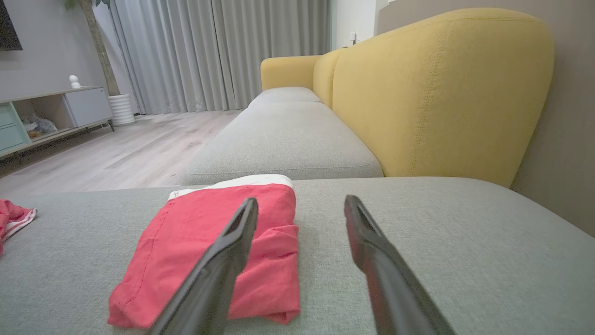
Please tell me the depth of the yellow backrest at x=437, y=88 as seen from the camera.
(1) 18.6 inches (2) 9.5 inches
1
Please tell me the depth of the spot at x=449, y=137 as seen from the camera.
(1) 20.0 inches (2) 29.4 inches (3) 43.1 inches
1
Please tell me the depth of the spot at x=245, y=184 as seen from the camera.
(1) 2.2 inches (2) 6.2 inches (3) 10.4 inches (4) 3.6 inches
3
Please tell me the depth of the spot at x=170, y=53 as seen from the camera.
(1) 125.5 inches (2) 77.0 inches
1
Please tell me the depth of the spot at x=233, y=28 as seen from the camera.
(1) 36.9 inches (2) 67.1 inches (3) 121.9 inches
3
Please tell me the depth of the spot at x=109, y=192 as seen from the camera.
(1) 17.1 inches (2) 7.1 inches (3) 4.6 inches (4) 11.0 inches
1
